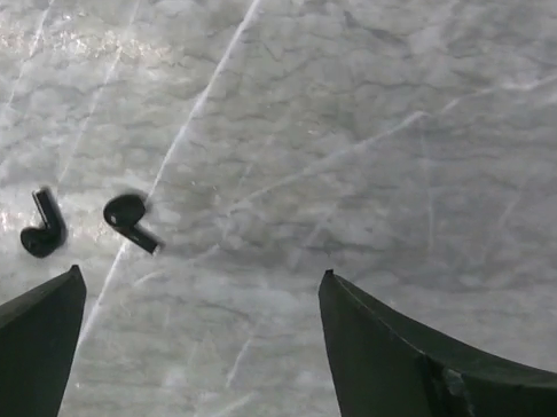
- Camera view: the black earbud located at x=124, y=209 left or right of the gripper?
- Left.
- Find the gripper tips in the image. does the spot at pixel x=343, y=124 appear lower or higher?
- Higher.
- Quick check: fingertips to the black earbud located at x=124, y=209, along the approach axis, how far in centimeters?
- About 5.7 cm.
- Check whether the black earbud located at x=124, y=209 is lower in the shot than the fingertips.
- No.
